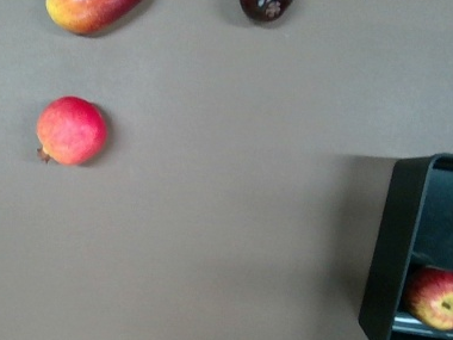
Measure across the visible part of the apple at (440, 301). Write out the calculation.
Actual size ≈ 6.9 cm
Endpoints: (432, 327), (451, 271)
Size in the image = √((451 − 432)² + (327 − 271)²) = 59 px
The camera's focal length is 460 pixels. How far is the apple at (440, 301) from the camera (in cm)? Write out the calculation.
Distance from the camera = focal length × actual size / size in the image = 460 × 6.9 / 59 = 53.8 cm
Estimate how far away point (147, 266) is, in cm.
60.7
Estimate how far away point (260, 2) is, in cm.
49.5
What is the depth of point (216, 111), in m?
0.564
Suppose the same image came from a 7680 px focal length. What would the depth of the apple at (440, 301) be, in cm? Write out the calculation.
Distance from the camera = focal length × actual size / size in the image = 7680 × 6.9 / 59 = 898.2 cm
